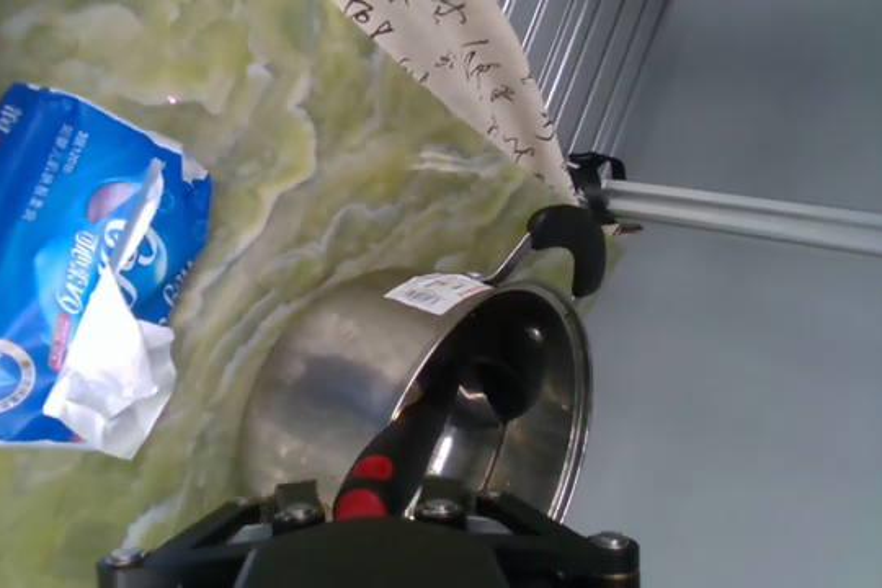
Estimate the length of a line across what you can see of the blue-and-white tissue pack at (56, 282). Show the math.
Actual span ≈ 14.1 cm
Edges: (16, 444), (99, 110)
Span in the image = sqrt((99 - 16)^2 + (444 - 110)^2) = 344 px
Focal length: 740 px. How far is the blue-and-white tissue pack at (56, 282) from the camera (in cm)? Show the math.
Distance from the camera = focal length * actual span / span in the image = 740 * 14.1 / 344 = 30.3 cm
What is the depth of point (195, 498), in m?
0.438
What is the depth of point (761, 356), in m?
0.774
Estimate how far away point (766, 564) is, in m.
0.709
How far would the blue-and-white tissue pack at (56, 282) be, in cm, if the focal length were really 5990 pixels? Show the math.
Distance from the camera = focal length * actual span / span in the image = 5990 * 14.1 / 344 = 245.5 cm
